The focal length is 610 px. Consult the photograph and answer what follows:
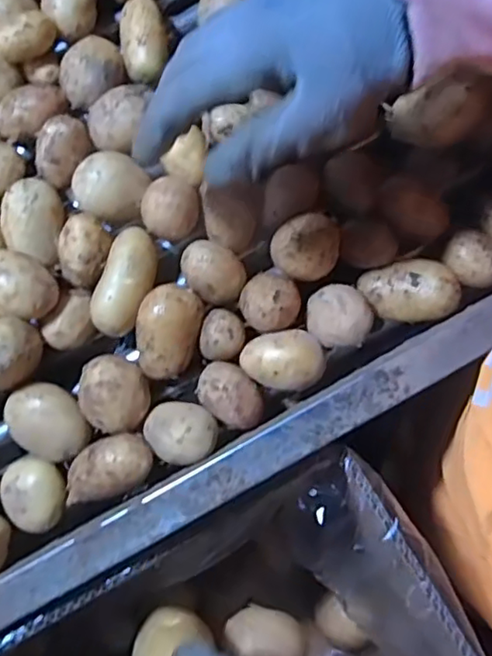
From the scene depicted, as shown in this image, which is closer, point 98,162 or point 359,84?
point 359,84

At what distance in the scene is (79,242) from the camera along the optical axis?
1.323 ft

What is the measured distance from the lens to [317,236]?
0.388 meters

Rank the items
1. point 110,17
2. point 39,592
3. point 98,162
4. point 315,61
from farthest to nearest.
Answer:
point 110,17 → point 98,162 → point 39,592 → point 315,61

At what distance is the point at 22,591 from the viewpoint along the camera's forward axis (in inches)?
14.39

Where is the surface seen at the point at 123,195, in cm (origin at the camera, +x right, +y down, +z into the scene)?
(-8.6, -9.3, 41.8)

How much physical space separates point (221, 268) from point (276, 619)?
0.218 m

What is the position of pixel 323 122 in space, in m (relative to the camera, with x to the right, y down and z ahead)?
(0.037, -0.098, 0.284)

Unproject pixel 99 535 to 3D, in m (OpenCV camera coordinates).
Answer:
(-0.088, 0.124, 0.369)

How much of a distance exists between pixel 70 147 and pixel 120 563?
0.904ft

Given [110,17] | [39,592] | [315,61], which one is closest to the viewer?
[315,61]

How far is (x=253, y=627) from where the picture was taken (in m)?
0.370

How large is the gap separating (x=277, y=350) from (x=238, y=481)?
0.085 metres

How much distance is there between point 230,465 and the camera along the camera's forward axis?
0.371 m

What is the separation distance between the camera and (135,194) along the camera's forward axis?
16.54 inches

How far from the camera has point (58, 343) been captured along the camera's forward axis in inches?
16.19

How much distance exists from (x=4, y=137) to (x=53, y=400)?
197mm

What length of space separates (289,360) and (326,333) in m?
0.031

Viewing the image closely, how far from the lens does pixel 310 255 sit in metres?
0.388

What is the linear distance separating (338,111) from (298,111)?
19 millimetres

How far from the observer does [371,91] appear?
0.278 metres

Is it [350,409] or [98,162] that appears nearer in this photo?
[350,409]

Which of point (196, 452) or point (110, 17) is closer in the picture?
point (196, 452)
